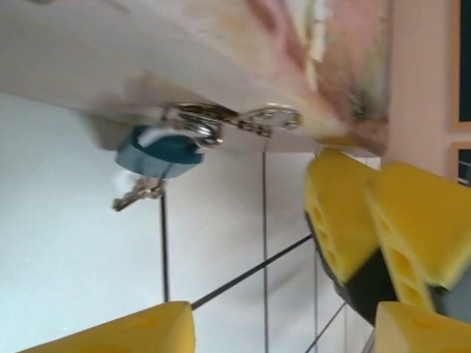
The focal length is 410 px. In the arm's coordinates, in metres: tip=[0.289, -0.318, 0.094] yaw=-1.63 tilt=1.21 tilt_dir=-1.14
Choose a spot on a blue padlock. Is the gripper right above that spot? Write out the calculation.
Blue padlock: at (159, 150)
Where the gripper would land: (31, 279)
Error right in the picture ≈ 0.029 m
Error up in the picture ≈ 0.042 m
Picture right, in the arm's axes = (cos(yaw), sin(yaw)) = (cos(-1.63), sin(-1.63)) = (-0.059, -0.998)
Picture up, in the arm's axes = (-sin(yaw), cos(yaw)) = (0.998, -0.059)
Move = error right × picture right + error up × picture up = 0.029 × (-0.059, -0.998) + 0.042 × (0.998, -0.059) = (0.040, -0.031) m
New position = tip + move = (0.289, -0.318) + (0.040, -0.031) = (0.329, -0.349) m
Distance to move = √(0.040² + (-0.031)²) = 0.051 m
Lined up (within 0.02 m)? 0.051 ≥ 0.02, so no
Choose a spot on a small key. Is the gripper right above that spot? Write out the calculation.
Small key: at (139, 194)
Where the gripper would land: (31, 279)
Error right in the picture ≈ 0.045 m
Error up in the picture ≈ 0.025 m
Picture right, in the arm's axes = (cos(yaw), sin(yaw)) = (cos(-1.63), sin(-1.63)) = (-0.059, -0.998)
Picture up, in the arm's axes = (-sin(yaw), cos(yaw)) = (0.998, -0.059)
Move = error right × picture right + error up × picture up = 0.045 × (-0.059, -0.998) + 0.025 × (0.998, -0.059) = (0.022, -0.046) m
New position = tip + move = (0.289, -0.318) + (0.022, -0.046) = (0.311, -0.364) m
Distance to move = √(0.022² + (-0.046)²) = 0.051 m
Lined up (within 0.02 m)? 0.051 ≥ 0.02, so no
